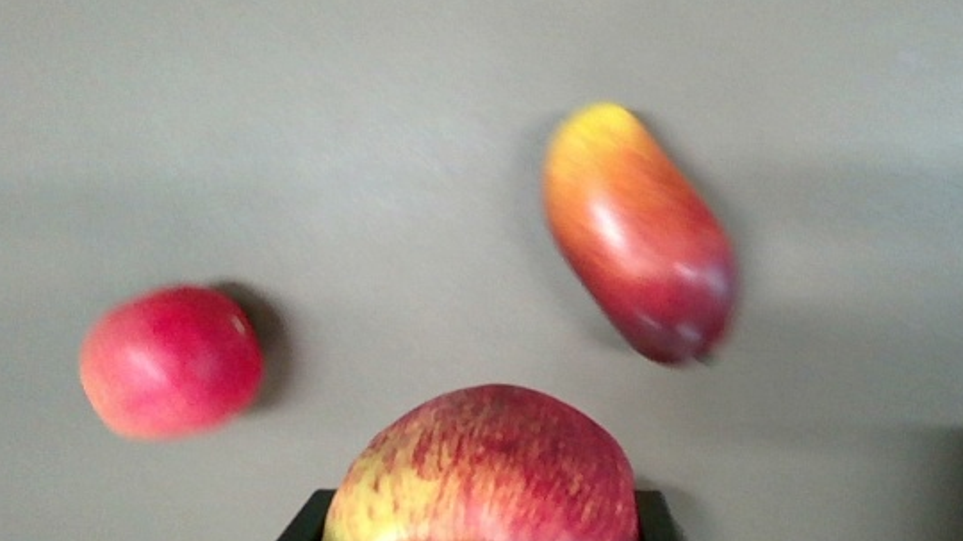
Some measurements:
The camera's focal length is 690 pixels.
What is the real-world size of the oval red-and-yellow mango at 642,231 at its longest, in inches?
Answer:
4.6 inches
Let's figure out how wide the oval red-and-yellow mango at 642,231 is. Answer in inches.
Answer:
2.4 inches
Is the oval red-and-yellow mango at 642,231 or is the apple at 480,525 the farther one from the camera?
Answer:
The oval red-and-yellow mango
